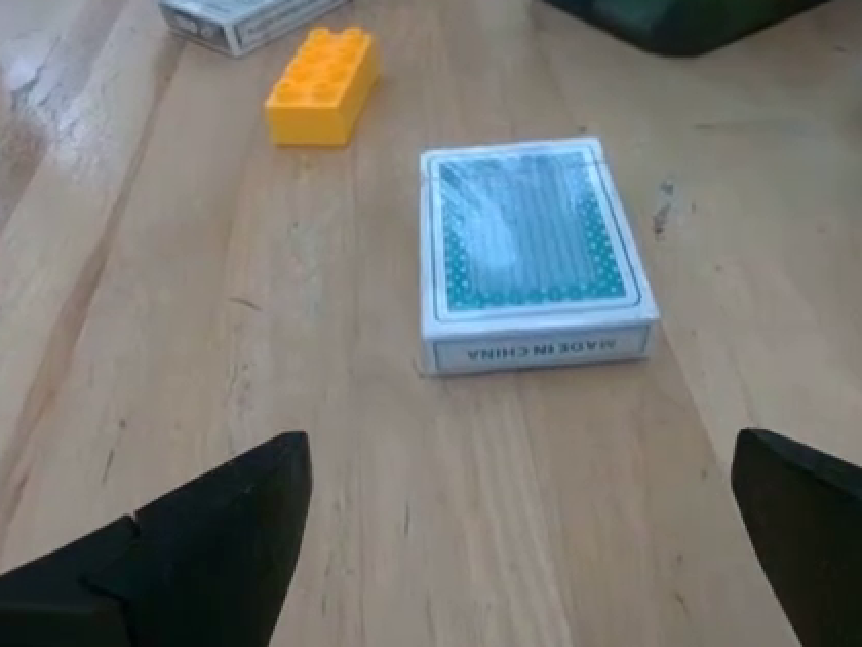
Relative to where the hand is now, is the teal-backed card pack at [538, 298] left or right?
right

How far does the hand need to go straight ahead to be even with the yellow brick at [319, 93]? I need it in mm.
192 millimetres

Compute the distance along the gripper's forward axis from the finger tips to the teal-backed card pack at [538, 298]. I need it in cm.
9 centimetres

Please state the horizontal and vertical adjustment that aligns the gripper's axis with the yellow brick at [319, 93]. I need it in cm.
7 centimetres to the left, then 6 centimetres up

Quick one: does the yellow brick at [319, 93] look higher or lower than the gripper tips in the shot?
higher

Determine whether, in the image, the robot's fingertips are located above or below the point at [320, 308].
below

